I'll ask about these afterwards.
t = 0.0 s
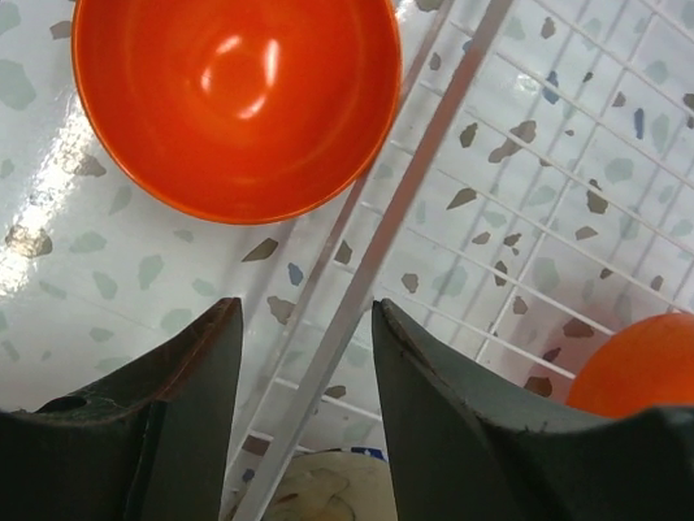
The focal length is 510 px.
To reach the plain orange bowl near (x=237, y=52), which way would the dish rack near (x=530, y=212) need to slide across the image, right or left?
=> left
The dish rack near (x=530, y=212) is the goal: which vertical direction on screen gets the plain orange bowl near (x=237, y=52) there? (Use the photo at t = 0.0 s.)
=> down
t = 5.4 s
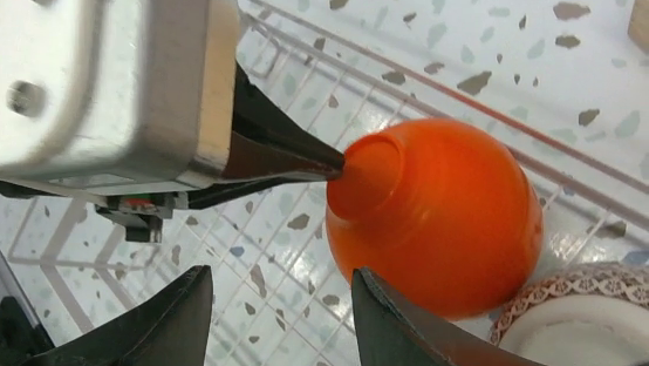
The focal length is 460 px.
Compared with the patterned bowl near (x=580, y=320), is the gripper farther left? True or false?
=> True
